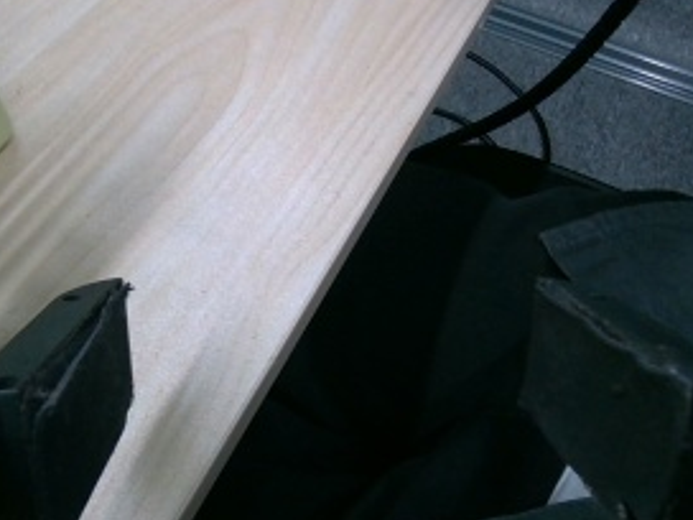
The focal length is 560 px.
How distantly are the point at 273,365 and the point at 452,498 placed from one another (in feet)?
0.37

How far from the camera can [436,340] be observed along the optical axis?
0.885 feet

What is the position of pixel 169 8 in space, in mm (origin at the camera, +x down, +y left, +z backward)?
(-81, 57, -174)

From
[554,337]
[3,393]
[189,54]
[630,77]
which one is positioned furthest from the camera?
[630,77]

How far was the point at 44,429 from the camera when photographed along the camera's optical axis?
0.06 meters

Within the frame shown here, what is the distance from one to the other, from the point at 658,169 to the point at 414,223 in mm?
1015

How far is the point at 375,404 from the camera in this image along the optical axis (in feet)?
0.90

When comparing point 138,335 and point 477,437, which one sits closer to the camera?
point 138,335

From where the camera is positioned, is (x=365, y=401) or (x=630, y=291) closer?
(x=630, y=291)

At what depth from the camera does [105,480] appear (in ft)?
0.35

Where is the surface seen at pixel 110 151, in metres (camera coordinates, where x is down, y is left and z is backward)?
(-0.030, 0.064, -0.145)

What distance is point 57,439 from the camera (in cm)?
6.4

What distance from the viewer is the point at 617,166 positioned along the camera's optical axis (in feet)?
3.68

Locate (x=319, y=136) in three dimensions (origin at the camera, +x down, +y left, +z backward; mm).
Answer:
(-35, 8, -157)

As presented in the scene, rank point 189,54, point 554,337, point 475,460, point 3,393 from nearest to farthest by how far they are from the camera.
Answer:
point 3,393 < point 554,337 < point 189,54 < point 475,460

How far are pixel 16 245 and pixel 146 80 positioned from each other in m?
0.06

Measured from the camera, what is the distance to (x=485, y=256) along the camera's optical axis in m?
0.28

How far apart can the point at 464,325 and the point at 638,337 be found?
193 millimetres

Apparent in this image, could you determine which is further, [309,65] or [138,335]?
[309,65]

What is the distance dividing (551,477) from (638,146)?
1117 millimetres

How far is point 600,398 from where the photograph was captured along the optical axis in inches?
3.08

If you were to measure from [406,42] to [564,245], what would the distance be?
0.13m

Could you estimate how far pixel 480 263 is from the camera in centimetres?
27.7
